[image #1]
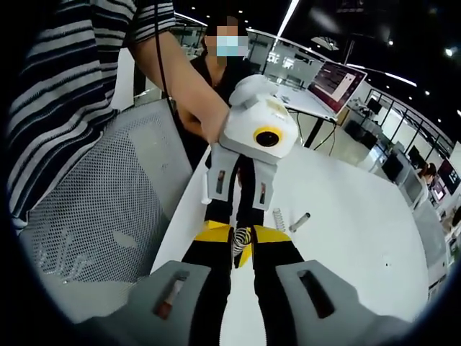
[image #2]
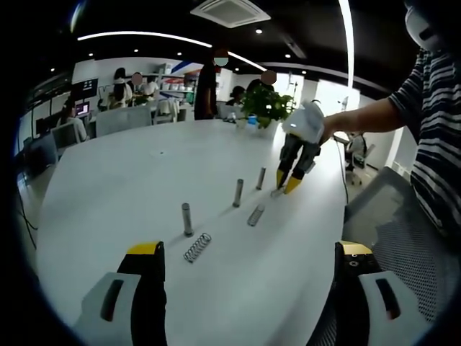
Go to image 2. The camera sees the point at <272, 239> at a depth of 23.6 centimeters.
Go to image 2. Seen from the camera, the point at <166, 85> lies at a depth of 354.5 centimeters.
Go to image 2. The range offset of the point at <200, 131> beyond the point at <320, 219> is 55.8 centimeters.
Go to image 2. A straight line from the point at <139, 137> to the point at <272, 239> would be 76.3 centimeters long.
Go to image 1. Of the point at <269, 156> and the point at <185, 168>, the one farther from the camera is the point at <185, 168>.
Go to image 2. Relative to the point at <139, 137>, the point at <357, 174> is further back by 225.9 centimeters.
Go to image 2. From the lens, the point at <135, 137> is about 62.8 centimeters away.
